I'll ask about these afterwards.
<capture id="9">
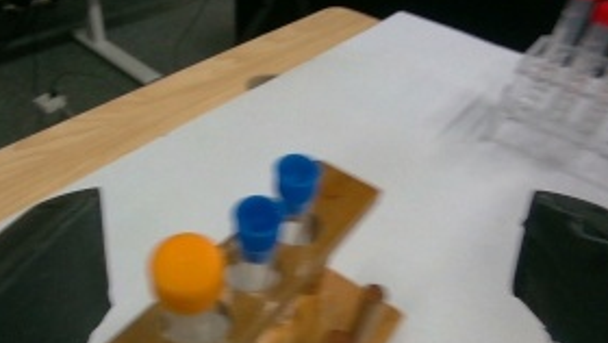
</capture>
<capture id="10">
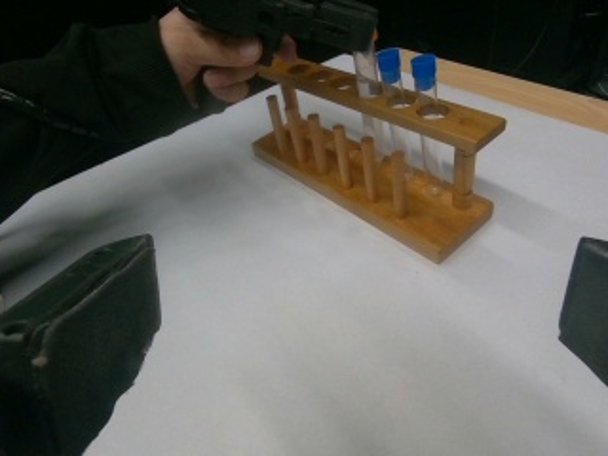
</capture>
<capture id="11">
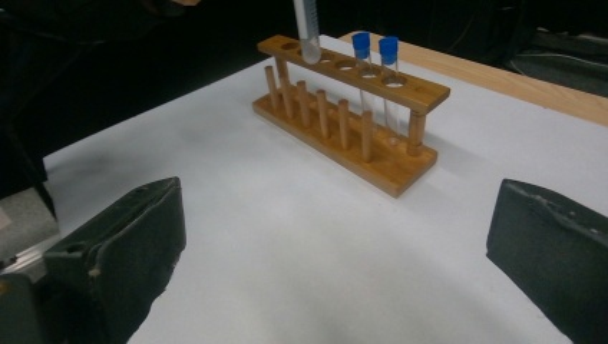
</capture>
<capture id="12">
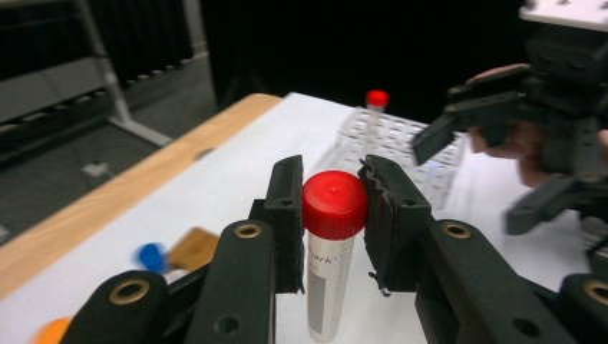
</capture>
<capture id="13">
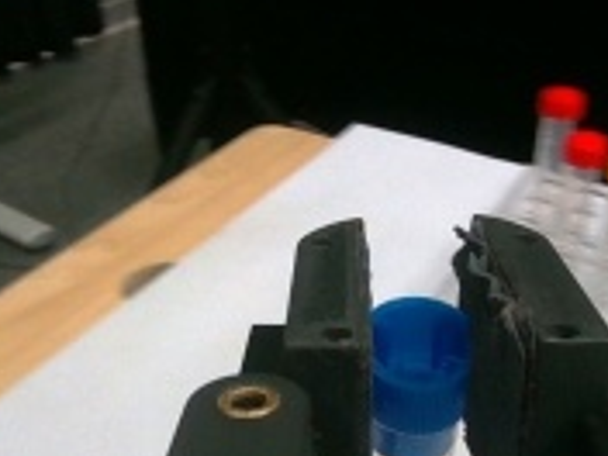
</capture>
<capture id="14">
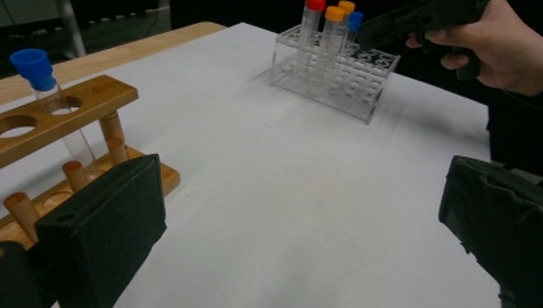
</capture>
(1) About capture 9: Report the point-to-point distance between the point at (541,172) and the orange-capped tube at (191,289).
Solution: 35.7 cm
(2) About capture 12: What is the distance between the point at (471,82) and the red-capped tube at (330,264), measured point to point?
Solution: 22.3 cm
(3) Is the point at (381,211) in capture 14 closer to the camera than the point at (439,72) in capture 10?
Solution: Yes
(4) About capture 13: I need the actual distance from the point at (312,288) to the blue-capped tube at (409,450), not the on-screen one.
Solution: 2.7 cm
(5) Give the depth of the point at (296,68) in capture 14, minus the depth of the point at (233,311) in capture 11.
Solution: 16.5 cm
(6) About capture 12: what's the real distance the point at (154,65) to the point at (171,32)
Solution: 27.6 cm
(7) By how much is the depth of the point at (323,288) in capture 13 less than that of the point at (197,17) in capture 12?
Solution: 238.3 cm
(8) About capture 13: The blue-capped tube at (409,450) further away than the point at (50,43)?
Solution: No
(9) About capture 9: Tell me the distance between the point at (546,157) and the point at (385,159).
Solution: 13.8 cm
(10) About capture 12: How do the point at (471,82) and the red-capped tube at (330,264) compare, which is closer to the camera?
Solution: The red-capped tube at (330,264)
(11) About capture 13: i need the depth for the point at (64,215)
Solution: 172.1 cm
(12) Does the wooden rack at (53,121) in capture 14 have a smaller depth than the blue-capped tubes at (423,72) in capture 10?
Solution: Yes
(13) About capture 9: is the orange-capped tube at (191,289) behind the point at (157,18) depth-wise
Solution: No
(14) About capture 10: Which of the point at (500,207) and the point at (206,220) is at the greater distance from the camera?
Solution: The point at (206,220)
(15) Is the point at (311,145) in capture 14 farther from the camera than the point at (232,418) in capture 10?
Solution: Yes
